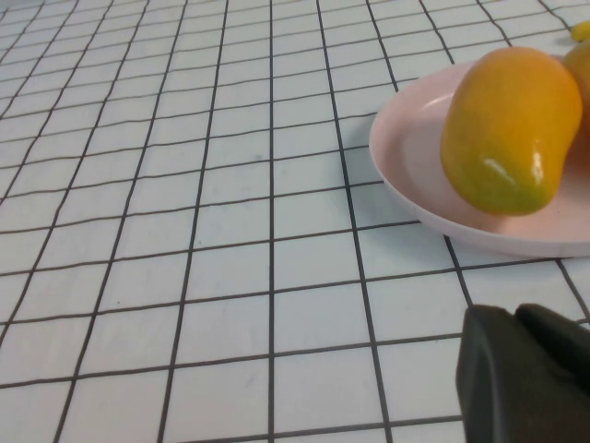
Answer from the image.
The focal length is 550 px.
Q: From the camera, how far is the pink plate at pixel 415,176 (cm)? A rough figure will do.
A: 33
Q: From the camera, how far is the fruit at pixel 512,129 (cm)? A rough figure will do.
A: 26
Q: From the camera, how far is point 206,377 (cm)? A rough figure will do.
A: 26
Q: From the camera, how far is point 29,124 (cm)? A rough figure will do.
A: 48
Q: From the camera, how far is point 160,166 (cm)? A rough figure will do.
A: 39
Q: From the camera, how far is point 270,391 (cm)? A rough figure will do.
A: 24
